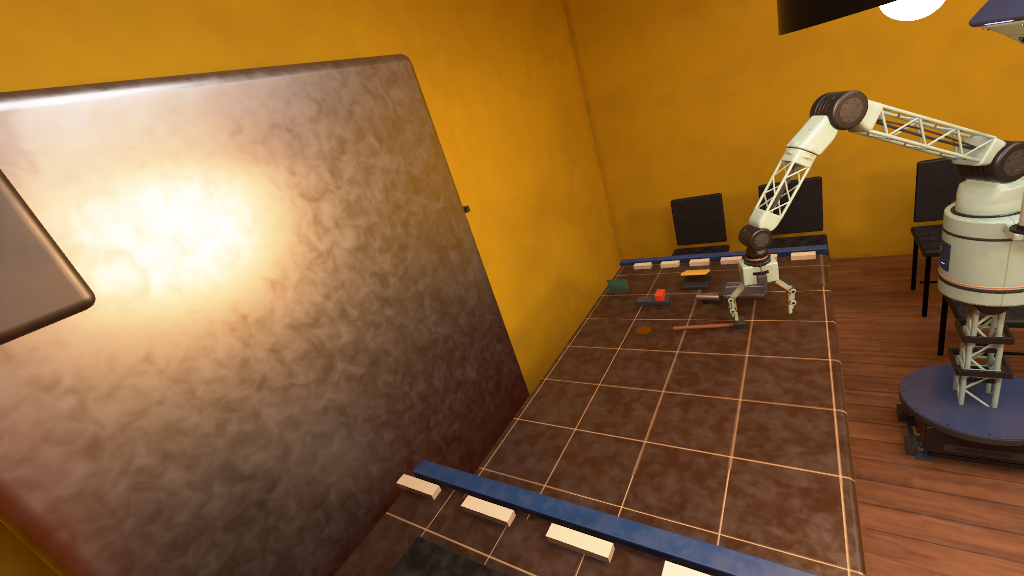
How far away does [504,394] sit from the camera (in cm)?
225.7

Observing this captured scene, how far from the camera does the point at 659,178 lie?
4.16 metres

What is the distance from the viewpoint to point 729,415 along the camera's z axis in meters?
1.36

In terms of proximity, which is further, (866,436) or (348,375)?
(866,436)

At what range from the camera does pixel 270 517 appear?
127.3cm

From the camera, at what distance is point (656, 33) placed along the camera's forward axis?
360.2 centimetres

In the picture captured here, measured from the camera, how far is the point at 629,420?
4.829 feet

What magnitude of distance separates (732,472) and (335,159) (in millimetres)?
1602

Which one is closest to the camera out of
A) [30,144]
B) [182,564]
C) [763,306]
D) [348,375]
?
[30,144]

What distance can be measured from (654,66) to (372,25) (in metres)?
2.61

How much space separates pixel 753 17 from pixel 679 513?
145.45 inches

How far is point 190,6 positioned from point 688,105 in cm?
356.6

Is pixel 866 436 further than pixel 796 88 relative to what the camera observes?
No

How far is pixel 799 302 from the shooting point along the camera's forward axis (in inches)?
70.27

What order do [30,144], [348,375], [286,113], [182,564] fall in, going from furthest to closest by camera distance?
[348,375] > [286,113] > [182,564] > [30,144]

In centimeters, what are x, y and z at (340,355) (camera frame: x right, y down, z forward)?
(-60.1, 23.7, 148.0)

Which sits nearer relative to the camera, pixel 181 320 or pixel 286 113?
pixel 181 320

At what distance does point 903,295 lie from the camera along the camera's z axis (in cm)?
302.5

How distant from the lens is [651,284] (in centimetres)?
233.3

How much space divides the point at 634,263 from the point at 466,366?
1.27 metres

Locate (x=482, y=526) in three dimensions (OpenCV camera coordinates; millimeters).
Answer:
(-88, 715, 1265)

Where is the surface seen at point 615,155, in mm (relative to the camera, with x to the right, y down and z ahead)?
(1046, -1340, 4267)

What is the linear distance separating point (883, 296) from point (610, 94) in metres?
2.77
